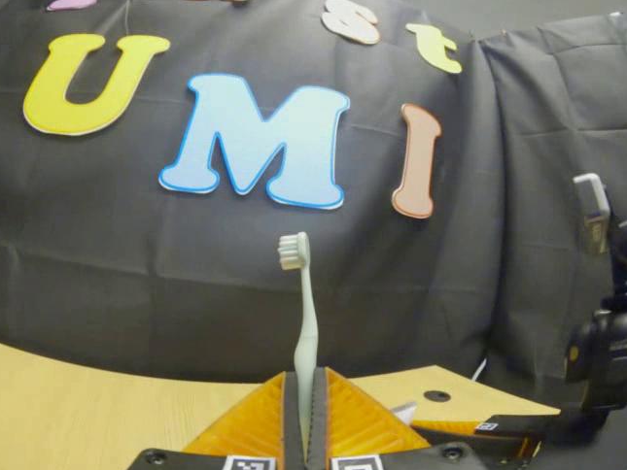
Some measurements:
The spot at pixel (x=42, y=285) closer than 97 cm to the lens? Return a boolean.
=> true
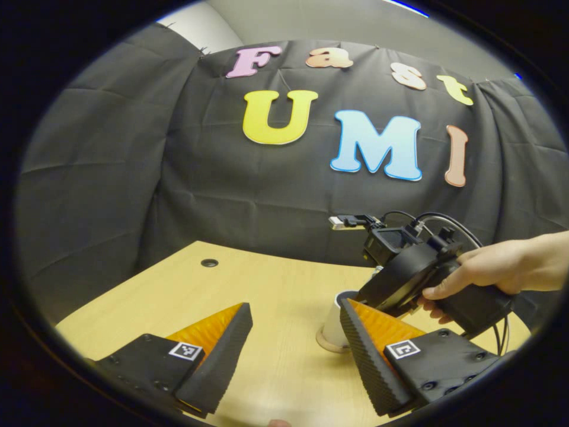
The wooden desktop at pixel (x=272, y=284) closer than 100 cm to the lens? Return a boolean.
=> true
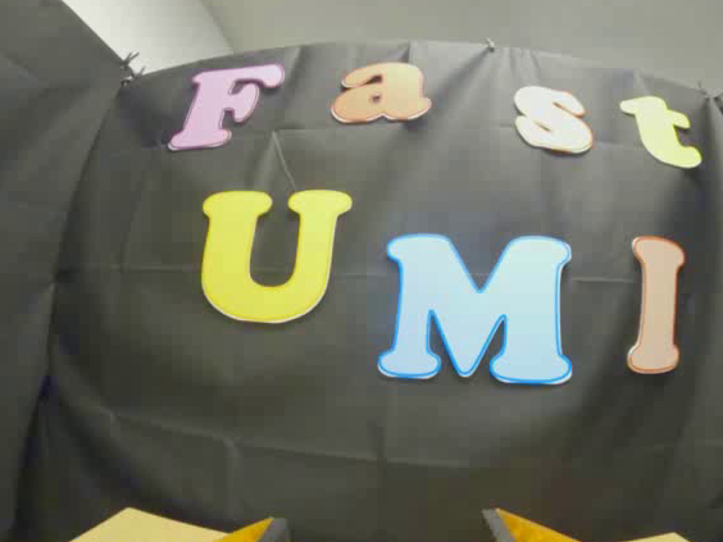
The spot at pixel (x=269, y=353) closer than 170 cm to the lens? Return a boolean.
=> true
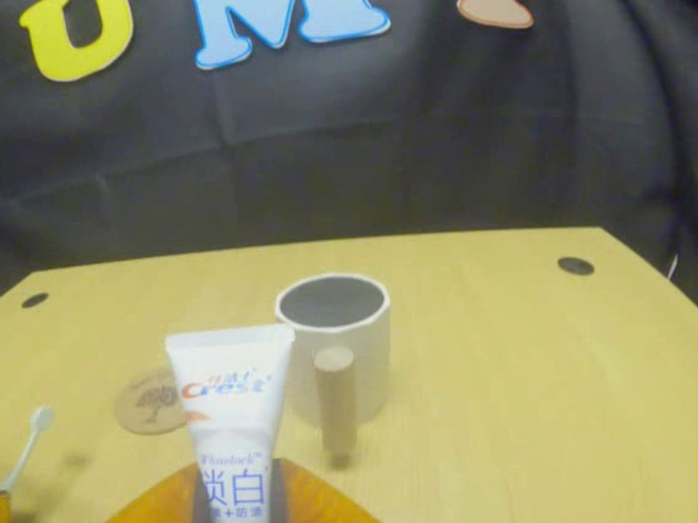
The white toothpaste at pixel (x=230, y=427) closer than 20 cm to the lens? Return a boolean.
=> true
